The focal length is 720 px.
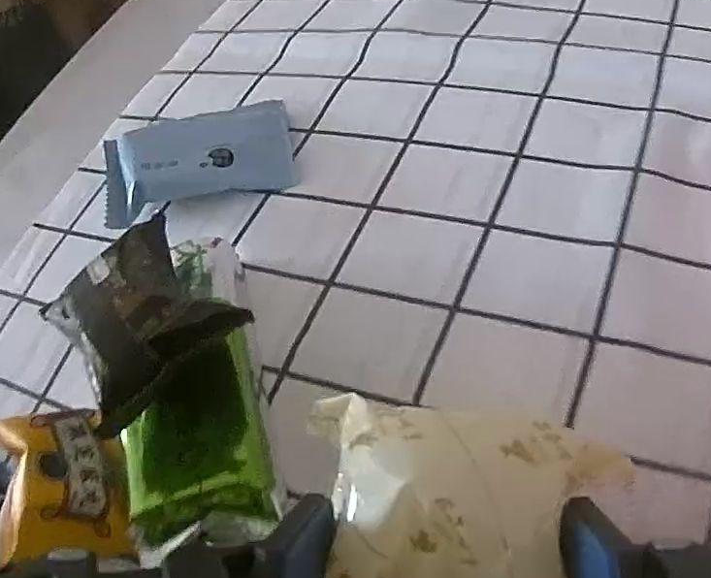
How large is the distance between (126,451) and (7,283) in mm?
146

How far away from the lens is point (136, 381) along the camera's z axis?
0.196m

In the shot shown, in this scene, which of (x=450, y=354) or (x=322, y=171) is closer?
(x=450, y=354)

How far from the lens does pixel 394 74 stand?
32.8 centimetres

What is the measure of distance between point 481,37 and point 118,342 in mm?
226

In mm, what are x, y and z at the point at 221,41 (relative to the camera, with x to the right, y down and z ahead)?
(-79, -141, 393)

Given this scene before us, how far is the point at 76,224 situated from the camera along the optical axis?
321 millimetres

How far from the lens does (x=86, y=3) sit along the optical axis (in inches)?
27.09

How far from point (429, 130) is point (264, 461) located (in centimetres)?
15.9

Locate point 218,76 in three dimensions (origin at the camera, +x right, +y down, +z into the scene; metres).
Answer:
(-0.074, -0.112, 0.367)

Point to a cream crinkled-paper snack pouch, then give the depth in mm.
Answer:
[457,523], 121 mm

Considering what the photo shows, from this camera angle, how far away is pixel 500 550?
118 mm

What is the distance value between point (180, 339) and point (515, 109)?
0.173 meters

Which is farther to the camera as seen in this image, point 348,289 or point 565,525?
point 348,289

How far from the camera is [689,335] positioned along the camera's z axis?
0.685 feet

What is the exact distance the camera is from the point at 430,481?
12.6cm

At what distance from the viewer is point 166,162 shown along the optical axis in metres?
0.296
